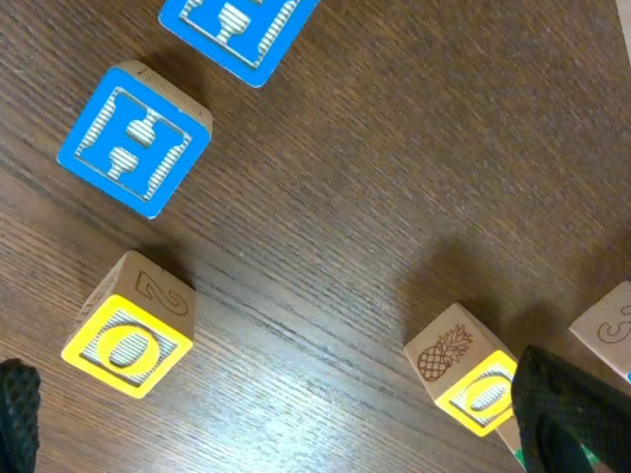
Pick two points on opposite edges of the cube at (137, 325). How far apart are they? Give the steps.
Actual size ≈ 4.0 cm
Edges: (101, 380), (171, 275)
Size in the image = √((171 − 101)² + (380 − 275)²) = 126 px
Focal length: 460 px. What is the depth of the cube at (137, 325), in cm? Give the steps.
Depth = focal length × actual size ÷ size in the image = 460 × 4.0 ÷ 126 = 14.6 cm
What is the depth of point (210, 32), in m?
0.107
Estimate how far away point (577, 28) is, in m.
0.145
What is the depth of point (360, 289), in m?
0.175
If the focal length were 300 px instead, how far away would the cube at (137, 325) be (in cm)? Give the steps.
Depth = focal length × actual size ÷ size in the image = 300 × 4.0 ÷ 126 = 9.5 cm
